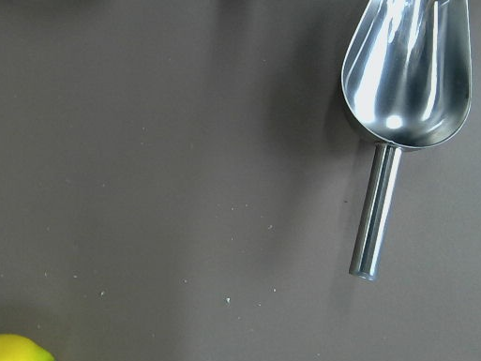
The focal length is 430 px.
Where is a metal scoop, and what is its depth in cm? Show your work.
Pixel: (407, 63)
Endpoints: (355, 126), (463, 123)
Size in pixels = √((463 - 355)² + (126 - 123)²) = 108 px
Actual size ≈ 7.8 cm
Distance from the camera = focal length · actual size / size in pixels = 430 · 7.8 / 108 = 31.1 cm
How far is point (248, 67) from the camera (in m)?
0.347
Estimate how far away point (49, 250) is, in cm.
33.4
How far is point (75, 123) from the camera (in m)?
0.339
